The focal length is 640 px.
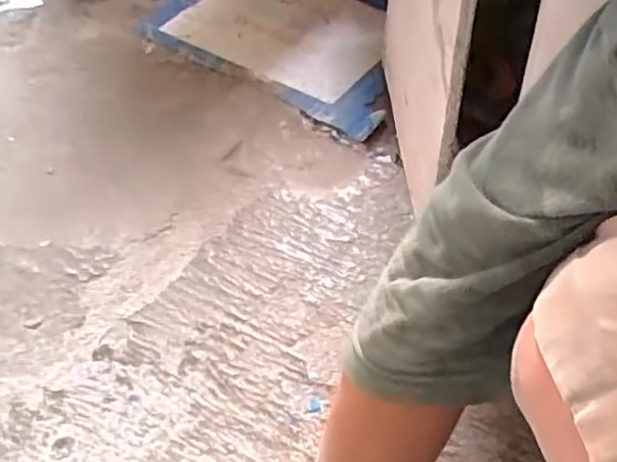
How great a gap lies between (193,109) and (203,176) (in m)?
0.133

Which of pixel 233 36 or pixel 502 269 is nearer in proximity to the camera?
pixel 502 269

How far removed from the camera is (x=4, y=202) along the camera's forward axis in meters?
0.669

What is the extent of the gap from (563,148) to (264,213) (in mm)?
424

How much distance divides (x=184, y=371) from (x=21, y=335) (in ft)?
0.494

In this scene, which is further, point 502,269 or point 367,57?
point 367,57

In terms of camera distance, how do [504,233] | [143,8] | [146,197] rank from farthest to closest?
[143,8] > [146,197] > [504,233]

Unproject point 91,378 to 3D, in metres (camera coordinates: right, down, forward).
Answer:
(-0.176, 0.119, 0.534)

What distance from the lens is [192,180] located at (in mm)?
677

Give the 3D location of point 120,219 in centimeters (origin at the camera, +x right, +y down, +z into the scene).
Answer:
(-18.5, -1.3, 63.8)

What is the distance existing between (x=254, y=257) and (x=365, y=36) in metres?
0.393

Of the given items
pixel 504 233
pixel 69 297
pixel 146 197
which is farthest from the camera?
pixel 146 197

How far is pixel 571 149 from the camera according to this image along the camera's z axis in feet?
0.777

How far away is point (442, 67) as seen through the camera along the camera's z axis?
1.533 ft

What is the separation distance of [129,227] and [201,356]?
16.4 centimetres

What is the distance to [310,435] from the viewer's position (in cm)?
49.9

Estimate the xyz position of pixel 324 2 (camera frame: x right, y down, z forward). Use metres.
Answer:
(0.024, -0.328, 0.904)

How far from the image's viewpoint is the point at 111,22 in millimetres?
898

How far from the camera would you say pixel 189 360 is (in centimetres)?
54.2

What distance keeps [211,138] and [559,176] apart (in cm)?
53.5

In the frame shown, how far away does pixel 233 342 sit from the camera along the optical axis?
0.550 meters

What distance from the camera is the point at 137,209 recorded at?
0.650 metres

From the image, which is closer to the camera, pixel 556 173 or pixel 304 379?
pixel 556 173
